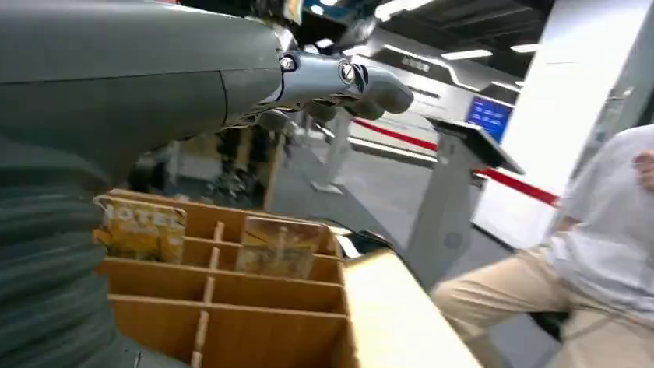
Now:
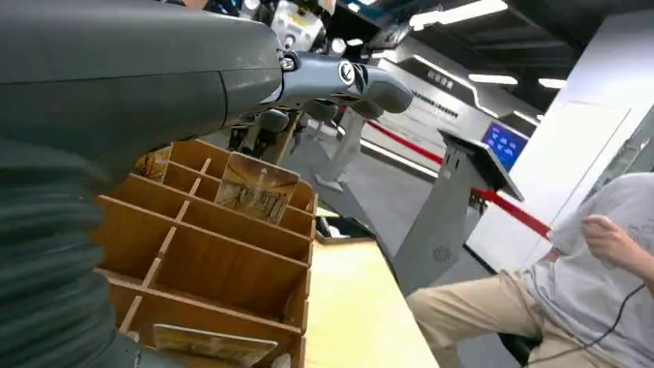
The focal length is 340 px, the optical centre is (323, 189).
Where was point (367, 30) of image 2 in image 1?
[334, 30]
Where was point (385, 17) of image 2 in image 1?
[349, 14]
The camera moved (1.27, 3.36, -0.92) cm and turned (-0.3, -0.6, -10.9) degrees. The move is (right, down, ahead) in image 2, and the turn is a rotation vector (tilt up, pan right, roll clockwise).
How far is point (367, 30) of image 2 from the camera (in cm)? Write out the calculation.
In image 1: (334, 30)
Lens distortion: small
With the camera's turn undone = (334, 30) rotated by (0.3, 0.6, 10.9) degrees = (368, 33)
Parallax in y = 33 - 30 = 3 px, too small to triangulate
Depth by eye: about 371.9 cm
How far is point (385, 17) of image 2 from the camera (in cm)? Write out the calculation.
In image 1: (349, 14)
Lens distortion: small
With the camera's turn undone = (349, 14) rotated by (0.3, 0.6, 10.9) degrees = (386, 20)
Parallax in y = 20 - 17 = 3 px, too small to triangulate
Depth by eye: about 350.5 cm
